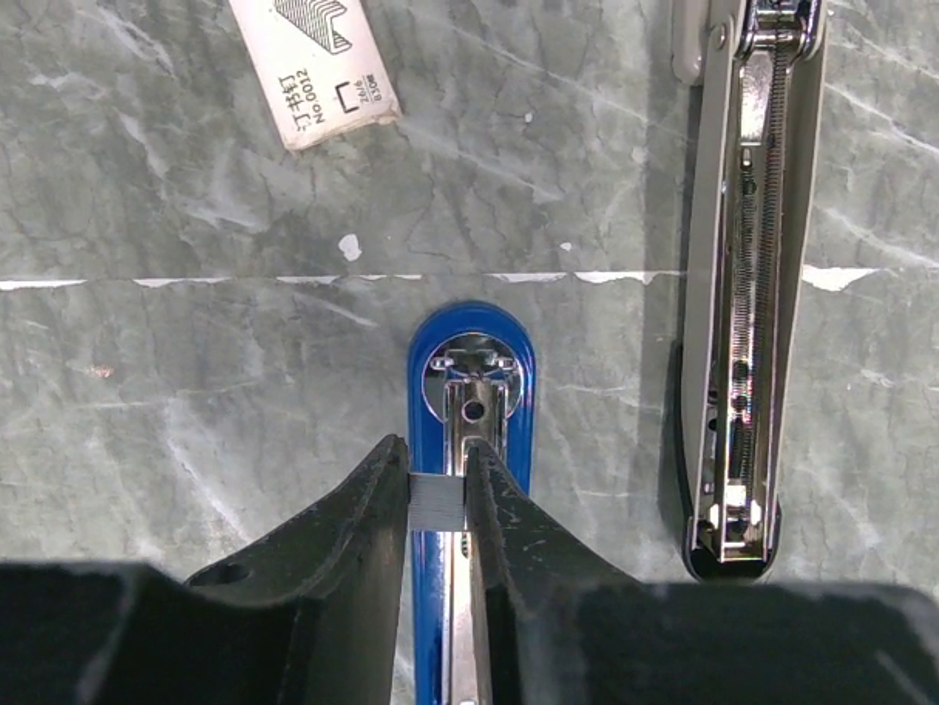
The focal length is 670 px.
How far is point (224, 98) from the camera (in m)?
0.179
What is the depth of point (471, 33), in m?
0.178
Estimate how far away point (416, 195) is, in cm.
18.6
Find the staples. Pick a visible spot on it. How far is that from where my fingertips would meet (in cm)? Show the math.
Where the fingertips would meet: pixel (438, 453), depth: about 14.9 cm
Staples: pixel (436, 498), depth: about 15.6 cm
Forward = object depth - fingertip depth = 15.6 - 14.9 = 0.7 cm
Right of the fingertips: about -0.1 cm
Down from the fingertips: about 1.1 cm
Straight-line distance = sqrt(forward^2 + right^2 + down^2) = sqrt(0.7^2 + (-0.1)^2 + 1.1^2) = 1.3 cm
